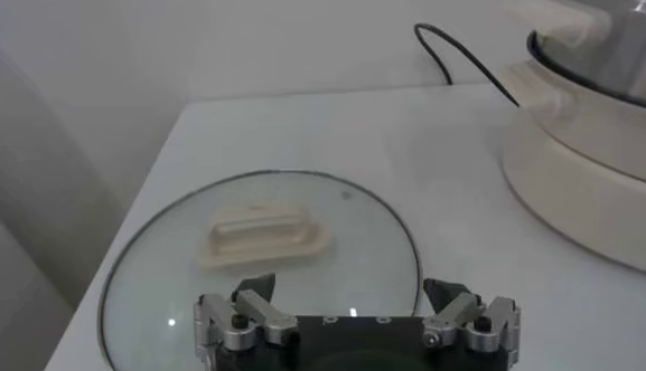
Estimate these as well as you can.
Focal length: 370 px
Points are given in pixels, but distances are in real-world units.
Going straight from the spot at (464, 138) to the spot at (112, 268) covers 45.2 centimetres.
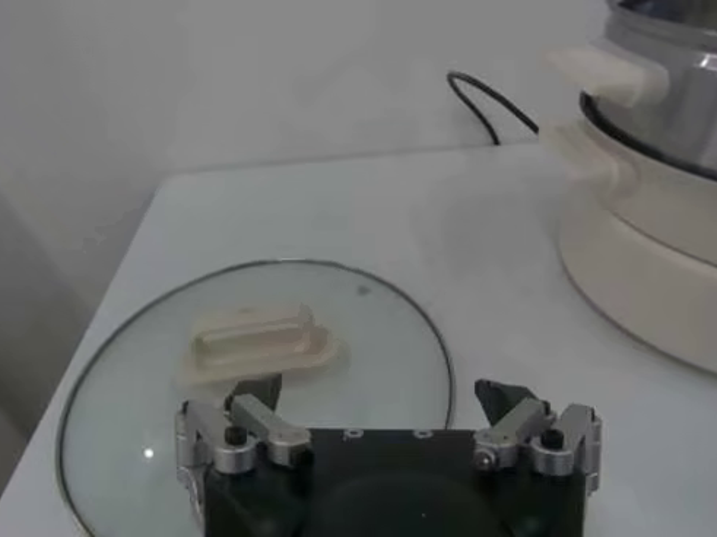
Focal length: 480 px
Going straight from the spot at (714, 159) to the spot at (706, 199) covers 2.4 centimetres.
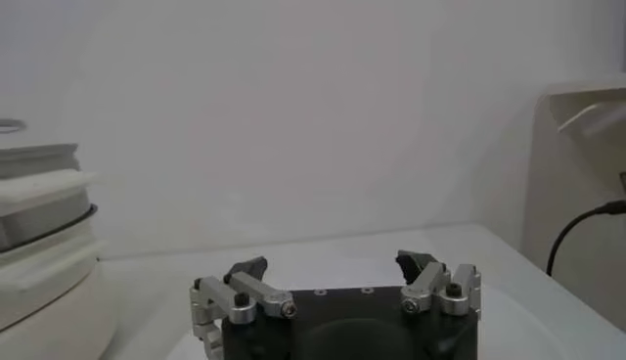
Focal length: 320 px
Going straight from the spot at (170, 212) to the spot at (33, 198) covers 37.0 centimetres.
